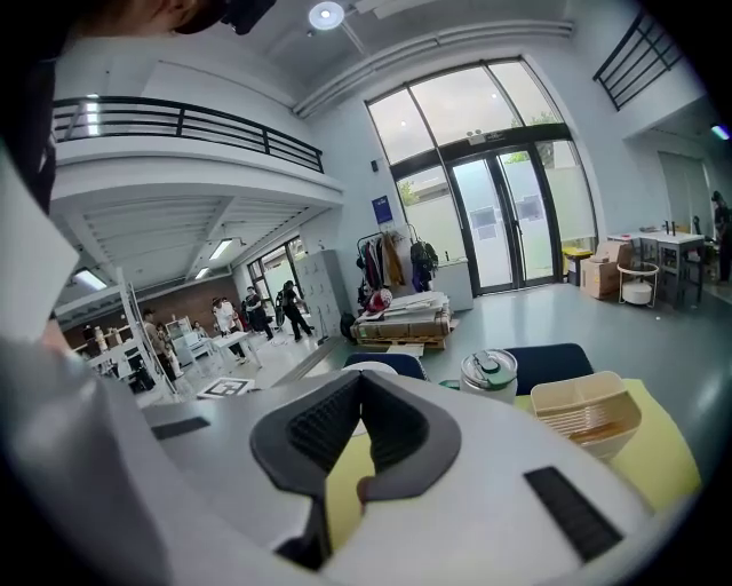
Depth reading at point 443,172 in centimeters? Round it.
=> 258
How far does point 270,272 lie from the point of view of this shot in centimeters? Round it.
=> 529
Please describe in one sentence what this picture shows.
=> The picture is a wide-angle view past a dark gripper towards a yellow table holding containers, in a spacious room with tall glass doors, a clothing rack, an upper level with black railings, and several people in the background.
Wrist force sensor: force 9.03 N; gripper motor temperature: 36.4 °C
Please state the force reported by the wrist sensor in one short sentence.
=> The wrist sensor reports a force of 9.03 N.
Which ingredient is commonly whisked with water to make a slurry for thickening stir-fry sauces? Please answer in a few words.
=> Cornstarch, also called cornflour
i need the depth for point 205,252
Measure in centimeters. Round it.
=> 343
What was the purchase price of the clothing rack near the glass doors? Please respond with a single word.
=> Unknown
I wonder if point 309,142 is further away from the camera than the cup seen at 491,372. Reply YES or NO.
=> YES.
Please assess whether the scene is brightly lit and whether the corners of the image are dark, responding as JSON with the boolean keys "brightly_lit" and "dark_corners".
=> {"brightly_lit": true, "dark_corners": true}
